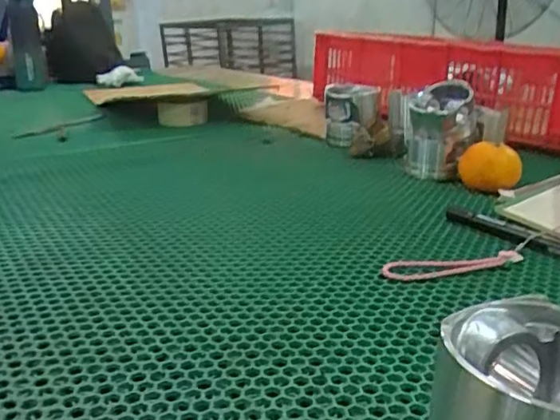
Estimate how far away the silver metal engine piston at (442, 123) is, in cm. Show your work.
Endpoints: (442, 80), (442, 180)
Real span: about 13.8 cm
Span in the image = 180 - 80 = 100 px
Focal length: about 580 px
Depth = focal length * real span / span in the image = 580 * 13.8 / 100 = 80.0 cm
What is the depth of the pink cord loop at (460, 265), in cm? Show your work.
Endpoints: (380, 273), (522, 259)
Real span: about 12.7 cm
Span in the image = sqrt((522 - 380)^2 + (273 - 259)^2) = 143 px
Depth = focal length * real span / span in the image = 580 * 12.7 / 143 = 51.5 cm
